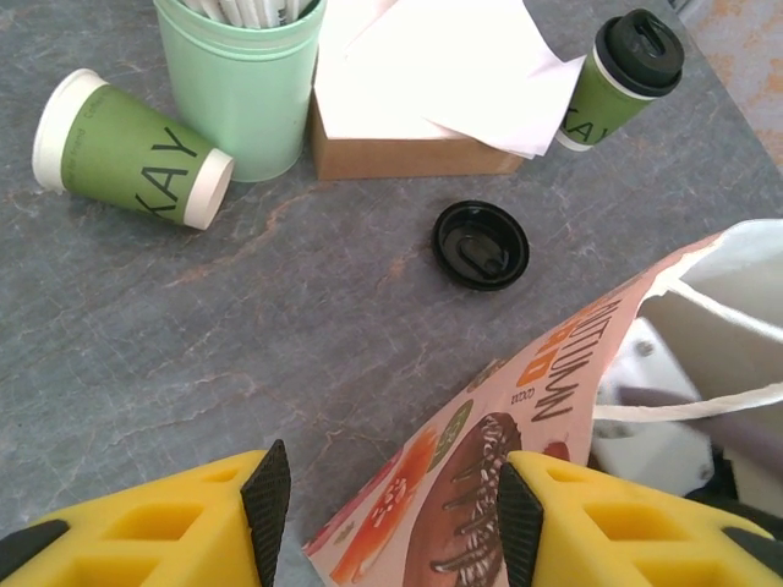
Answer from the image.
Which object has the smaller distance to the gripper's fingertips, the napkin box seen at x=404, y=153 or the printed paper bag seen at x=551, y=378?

the printed paper bag

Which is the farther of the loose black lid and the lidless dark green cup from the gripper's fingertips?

the loose black lid

